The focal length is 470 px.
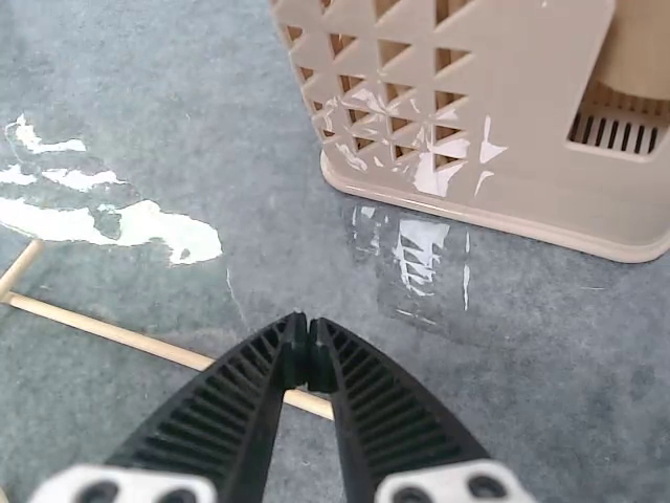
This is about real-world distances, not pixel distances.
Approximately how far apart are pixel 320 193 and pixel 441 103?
85 millimetres

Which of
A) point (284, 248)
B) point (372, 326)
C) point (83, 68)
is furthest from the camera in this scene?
point (83, 68)

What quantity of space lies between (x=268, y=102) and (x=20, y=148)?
0.142 m

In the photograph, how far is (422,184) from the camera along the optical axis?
0.613 ft

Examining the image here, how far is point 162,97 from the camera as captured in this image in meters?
0.260

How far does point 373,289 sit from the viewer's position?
19.0 centimetres

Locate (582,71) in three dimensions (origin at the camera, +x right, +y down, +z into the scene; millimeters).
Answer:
(57, -43, 113)

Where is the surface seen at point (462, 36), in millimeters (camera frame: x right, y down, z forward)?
(29, -54, 118)

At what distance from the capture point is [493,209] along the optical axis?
0.604 feet

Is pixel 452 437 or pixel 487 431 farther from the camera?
pixel 487 431

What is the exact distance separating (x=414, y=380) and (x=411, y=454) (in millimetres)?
22

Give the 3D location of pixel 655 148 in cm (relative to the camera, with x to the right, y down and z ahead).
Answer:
(8.3, -2.8, 12.7)

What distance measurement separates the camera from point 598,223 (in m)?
0.168

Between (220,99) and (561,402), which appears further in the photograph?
(220,99)

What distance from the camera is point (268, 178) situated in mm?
223

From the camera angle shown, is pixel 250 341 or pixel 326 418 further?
pixel 326 418

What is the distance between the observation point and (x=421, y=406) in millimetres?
93

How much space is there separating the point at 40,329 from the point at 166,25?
0.622ft

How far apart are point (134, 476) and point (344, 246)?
137 mm

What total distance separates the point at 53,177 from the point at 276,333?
192 mm

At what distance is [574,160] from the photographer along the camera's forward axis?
0.142 metres

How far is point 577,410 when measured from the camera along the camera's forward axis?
159mm

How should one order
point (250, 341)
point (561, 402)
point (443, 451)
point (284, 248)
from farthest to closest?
point (284, 248), point (561, 402), point (250, 341), point (443, 451)
